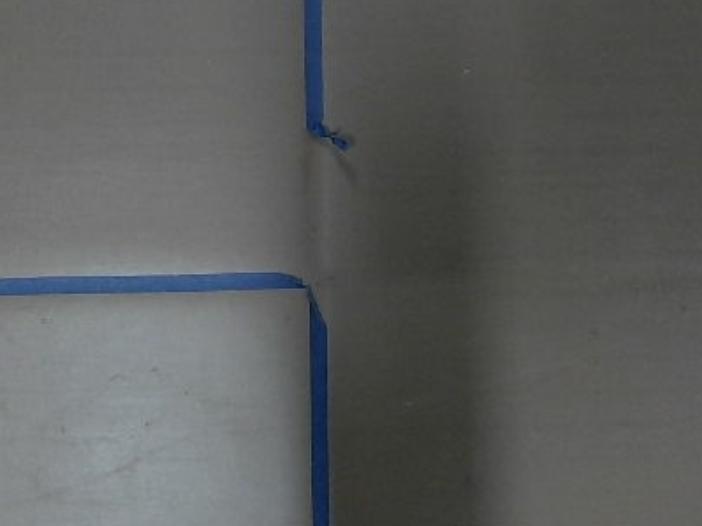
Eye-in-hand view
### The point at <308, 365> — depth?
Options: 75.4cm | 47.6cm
47.6cm

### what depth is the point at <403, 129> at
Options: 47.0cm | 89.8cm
47.0cm

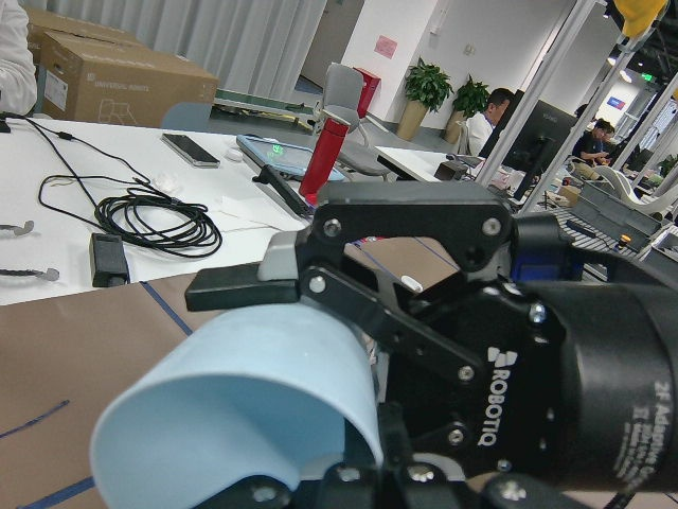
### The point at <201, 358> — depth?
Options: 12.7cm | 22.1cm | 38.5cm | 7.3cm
12.7cm

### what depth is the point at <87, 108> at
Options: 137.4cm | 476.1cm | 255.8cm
255.8cm

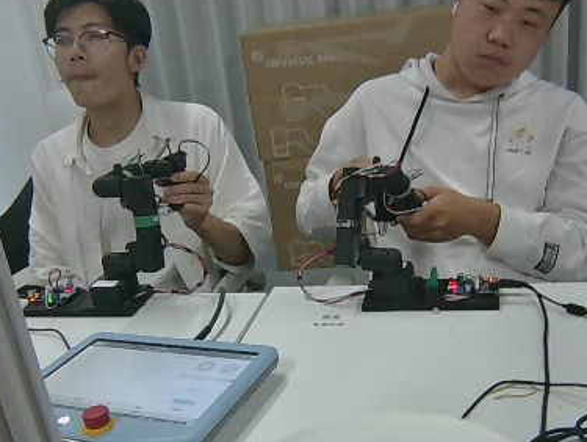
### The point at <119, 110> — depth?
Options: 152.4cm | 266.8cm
152.4cm

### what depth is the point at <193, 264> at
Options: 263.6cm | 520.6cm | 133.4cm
133.4cm

